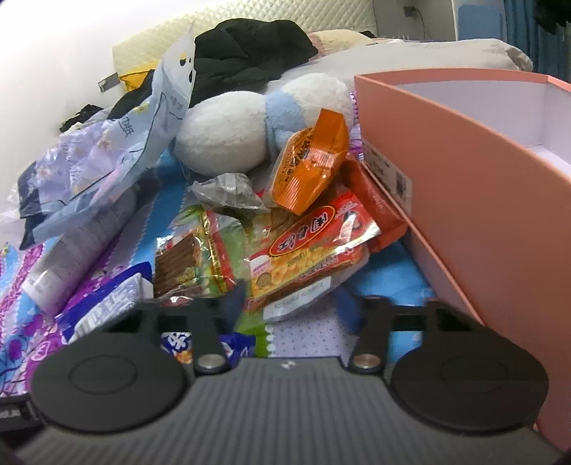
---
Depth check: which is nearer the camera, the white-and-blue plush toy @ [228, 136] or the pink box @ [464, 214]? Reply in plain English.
Of the white-and-blue plush toy @ [228, 136] and the pink box @ [464, 214], nearest the camera position is the pink box.
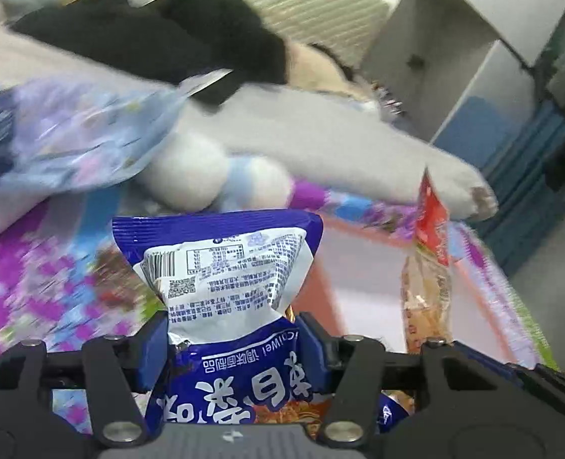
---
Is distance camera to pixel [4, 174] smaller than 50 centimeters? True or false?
true
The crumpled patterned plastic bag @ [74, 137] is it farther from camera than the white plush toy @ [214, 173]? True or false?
false
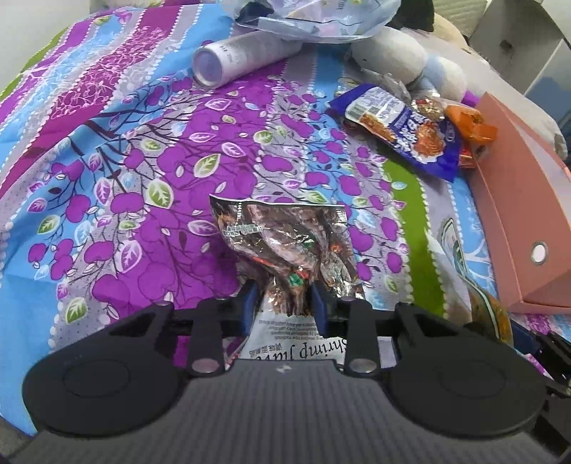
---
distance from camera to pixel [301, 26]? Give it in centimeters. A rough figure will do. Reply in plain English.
Pixel [301, 26] appears at a camera distance of 26 centimeters.
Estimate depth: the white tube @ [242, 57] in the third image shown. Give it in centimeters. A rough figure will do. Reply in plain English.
In camera coordinates, the white tube @ [242, 57] in the third image shown has a depth of 28 centimeters.
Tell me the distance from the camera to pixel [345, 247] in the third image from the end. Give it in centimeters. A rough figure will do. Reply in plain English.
The camera is separated from pixel [345, 247] in the third image from the end by 16 centimeters.
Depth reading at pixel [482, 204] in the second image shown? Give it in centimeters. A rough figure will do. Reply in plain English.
Seen from the camera, pixel [482, 204] in the second image shown lies at a depth of 116 centimeters.
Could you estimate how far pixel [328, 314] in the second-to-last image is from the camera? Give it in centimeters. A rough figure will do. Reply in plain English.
Pixel [328, 314] in the second-to-last image has a depth from the camera of 36 centimeters.
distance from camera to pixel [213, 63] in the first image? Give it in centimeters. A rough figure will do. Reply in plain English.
The camera depth at pixel [213, 63] in the first image is 56 centimeters.
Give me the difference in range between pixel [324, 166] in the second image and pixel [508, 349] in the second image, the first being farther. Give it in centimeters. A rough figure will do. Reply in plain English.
The front-to-back separation from pixel [508, 349] in the second image back to pixel [324, 166] in the second image is 27 centimeters.
